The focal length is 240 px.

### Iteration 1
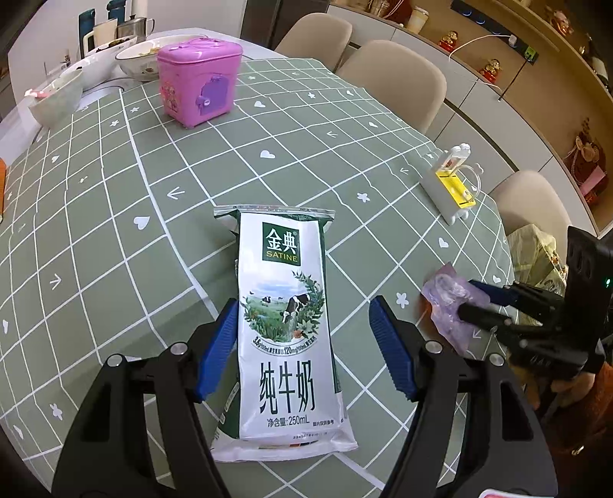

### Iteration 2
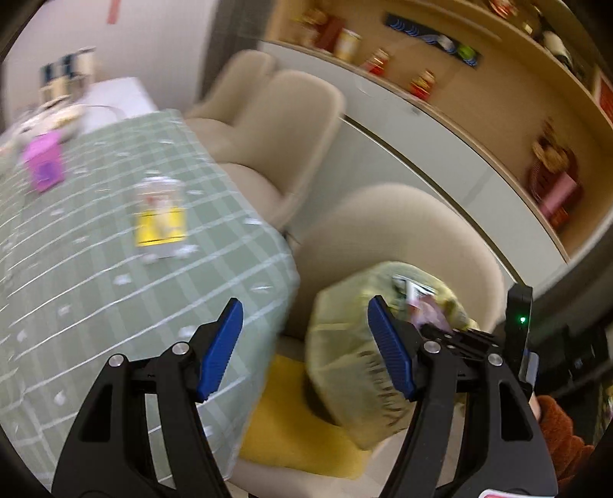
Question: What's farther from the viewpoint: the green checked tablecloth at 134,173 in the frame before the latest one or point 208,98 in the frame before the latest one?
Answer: It would be point 208,98 in the frame before the latest one.

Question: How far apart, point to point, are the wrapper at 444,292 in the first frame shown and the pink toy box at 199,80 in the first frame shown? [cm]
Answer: That's roughly 31 centimeters.

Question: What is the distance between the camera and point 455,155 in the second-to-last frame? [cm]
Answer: 23 centimeters or so.

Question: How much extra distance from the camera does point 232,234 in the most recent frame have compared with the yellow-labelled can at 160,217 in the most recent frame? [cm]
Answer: The gap is 6 centimeters.

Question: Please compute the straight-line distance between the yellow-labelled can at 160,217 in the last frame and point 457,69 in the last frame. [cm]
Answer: Straight line: 111 centimeters.

